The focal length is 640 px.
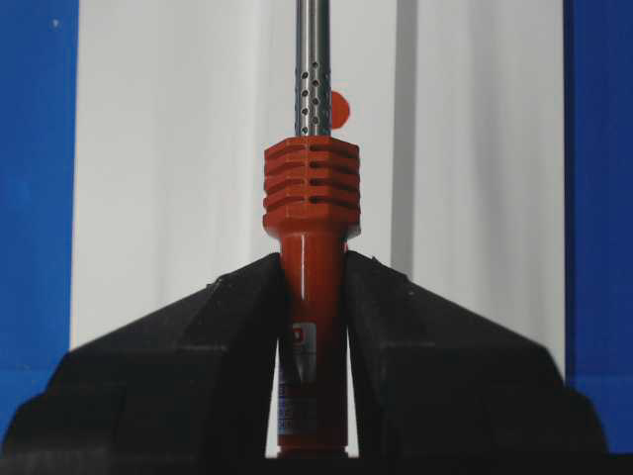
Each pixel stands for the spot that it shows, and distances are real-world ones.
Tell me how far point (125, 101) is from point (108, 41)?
0.03m

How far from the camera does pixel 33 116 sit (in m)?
0.29

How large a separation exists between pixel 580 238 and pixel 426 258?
2.85 inches

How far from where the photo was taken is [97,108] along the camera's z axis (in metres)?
0.29

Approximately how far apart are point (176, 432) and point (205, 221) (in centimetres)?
22.4

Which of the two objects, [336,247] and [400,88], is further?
[400,88]

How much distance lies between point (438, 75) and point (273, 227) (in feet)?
0.58

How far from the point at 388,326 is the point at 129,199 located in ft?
0.71

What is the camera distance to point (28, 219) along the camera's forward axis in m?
0.29

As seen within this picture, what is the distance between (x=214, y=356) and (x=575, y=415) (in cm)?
4.4

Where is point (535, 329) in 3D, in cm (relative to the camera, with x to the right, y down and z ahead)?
(10.1, 3.7, 29.0)

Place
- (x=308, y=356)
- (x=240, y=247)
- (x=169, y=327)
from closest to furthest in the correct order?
(x=169, y=327) → (x=308, y=356) → (x=240, y=247)

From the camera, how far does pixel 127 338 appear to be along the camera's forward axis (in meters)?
0.09

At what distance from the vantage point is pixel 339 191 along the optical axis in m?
0.15

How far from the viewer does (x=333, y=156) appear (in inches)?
5.95

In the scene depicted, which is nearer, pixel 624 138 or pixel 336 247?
pixel 336 247

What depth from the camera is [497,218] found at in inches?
11.56

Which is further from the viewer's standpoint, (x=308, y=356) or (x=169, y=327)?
(x=308, y=356)

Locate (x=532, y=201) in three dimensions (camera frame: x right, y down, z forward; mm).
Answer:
(101, -21, 295)

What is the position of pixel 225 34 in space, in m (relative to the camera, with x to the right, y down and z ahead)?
(-0.040, -0.098, 0.296)

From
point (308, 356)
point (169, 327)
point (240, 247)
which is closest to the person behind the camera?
point (169, 327)

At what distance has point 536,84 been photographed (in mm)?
300

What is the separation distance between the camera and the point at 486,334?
0.297ft
